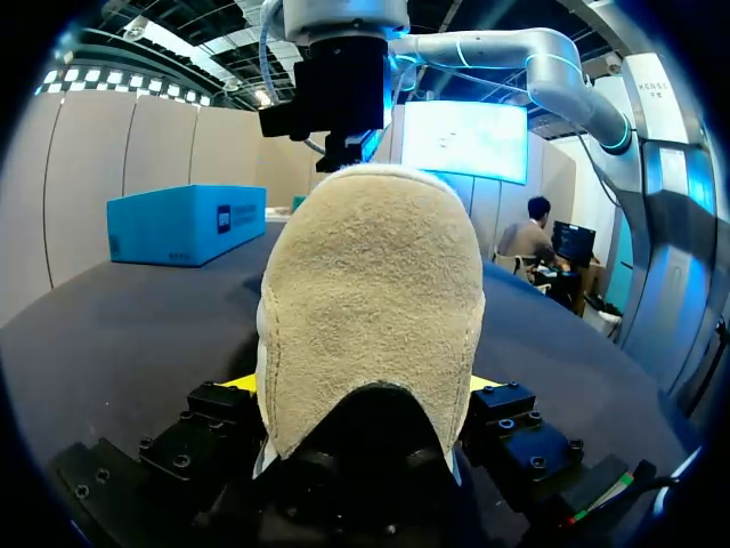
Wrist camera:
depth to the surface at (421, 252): 7 centimetres
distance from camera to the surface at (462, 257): 8 centimetres
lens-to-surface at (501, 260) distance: 180 centimetres
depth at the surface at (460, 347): 7 centimetres
